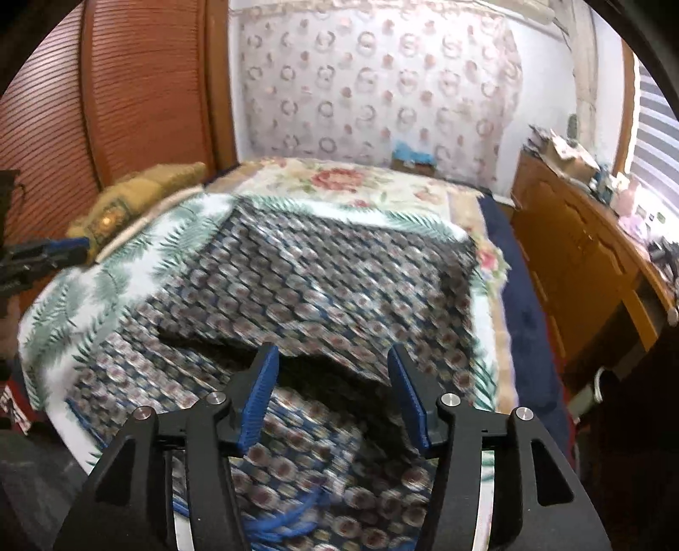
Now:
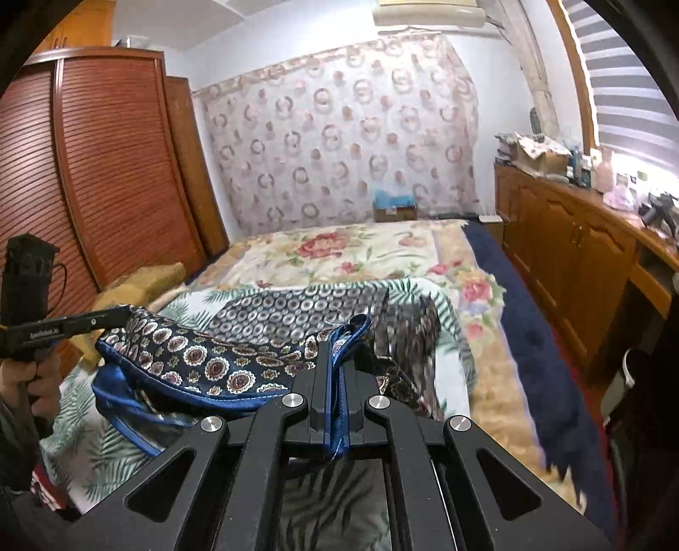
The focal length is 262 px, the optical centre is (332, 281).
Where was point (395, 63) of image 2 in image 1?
[449, 28]
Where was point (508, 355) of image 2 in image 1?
[504, 327]
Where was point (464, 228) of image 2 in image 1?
[479, 199]
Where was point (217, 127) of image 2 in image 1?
[250, 47]
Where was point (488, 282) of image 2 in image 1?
[495, 255]
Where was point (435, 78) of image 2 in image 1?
[486, 53]
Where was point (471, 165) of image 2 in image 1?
[498, 144]
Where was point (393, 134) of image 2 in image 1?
[429, 92]
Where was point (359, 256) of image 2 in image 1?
[373, 197]
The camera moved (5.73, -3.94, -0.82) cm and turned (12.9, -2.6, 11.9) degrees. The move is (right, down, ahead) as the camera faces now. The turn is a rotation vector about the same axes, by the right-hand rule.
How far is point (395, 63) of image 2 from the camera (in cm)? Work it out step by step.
In image 1: (449, 28)
Lens distortion: too large to triangulate
Depth ≈ 141.5 cm
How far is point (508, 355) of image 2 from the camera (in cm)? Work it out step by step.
In image 1: (504, 327)
Lens distortion: too large to triangulate
Depth ≈ 50.3 cm
